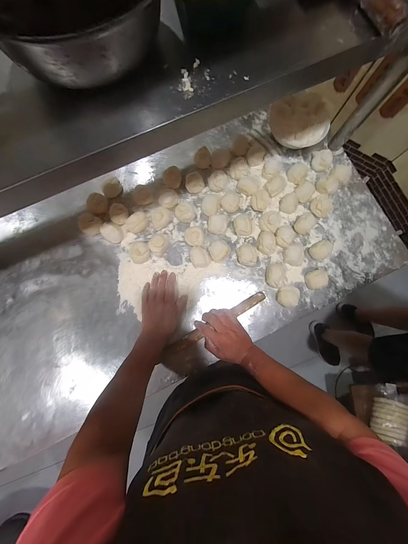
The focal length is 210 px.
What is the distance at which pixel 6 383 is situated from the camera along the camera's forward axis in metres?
0.487

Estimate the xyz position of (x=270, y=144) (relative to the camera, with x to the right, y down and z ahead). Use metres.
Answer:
(0.192, -0.371, 0.604)

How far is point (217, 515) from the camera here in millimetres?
186

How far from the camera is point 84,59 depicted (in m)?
0.226

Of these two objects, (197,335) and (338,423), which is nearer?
(338,423)

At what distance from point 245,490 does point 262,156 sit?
0.671 metres

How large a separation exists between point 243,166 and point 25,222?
0.597 m

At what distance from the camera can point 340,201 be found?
0.587 meters

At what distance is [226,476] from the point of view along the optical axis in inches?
8.27

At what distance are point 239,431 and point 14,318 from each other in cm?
58.3

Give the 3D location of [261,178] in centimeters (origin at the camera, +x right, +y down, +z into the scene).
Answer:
(16.5, -26.8, 59.2)

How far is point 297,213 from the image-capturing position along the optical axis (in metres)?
0.578

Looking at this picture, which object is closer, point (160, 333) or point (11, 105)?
point (11, 105)

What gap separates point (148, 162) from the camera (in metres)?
0.589

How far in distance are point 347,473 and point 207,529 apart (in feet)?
0.459

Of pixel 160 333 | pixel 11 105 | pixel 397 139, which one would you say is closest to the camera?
pixel 11 105

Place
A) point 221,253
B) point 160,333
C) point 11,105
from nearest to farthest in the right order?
point 11,105
point 160,333
point 221,253

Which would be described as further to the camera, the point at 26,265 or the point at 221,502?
the point at 26,265

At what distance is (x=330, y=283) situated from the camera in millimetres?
551

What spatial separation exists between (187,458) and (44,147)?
46.7 cm

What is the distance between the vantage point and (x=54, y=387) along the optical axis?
487mm

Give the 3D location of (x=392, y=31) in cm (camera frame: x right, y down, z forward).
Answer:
(25.8, -32.8, 28.3)

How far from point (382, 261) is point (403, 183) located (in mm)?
911
